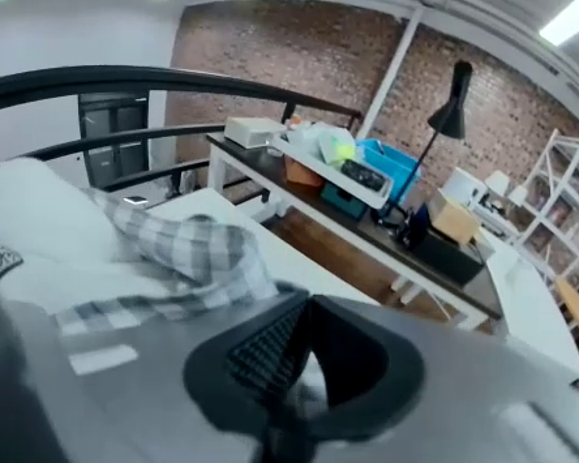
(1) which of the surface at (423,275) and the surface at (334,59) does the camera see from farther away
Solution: surface at (334,59)
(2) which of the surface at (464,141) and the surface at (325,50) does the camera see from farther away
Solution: surface at (325,50)
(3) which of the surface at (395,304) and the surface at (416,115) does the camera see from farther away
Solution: surface at (416,115)
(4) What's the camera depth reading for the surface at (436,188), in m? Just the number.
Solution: 2.07
